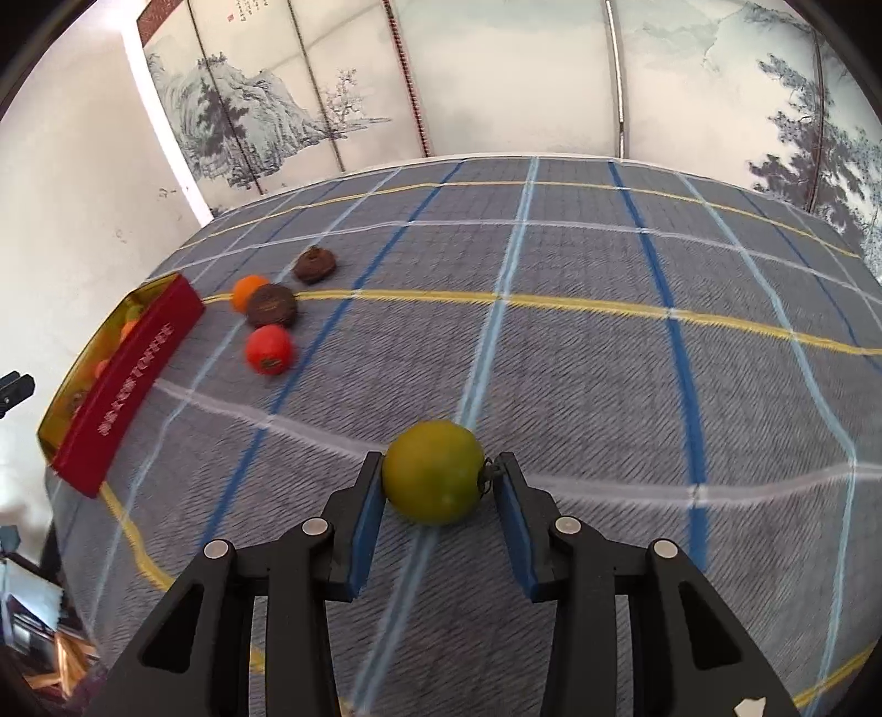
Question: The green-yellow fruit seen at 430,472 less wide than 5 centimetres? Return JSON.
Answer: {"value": true}

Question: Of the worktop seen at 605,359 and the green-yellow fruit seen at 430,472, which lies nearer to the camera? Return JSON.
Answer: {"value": "green-yellow fruit"}

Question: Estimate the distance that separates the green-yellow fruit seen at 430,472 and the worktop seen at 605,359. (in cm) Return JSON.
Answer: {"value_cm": 10.8}

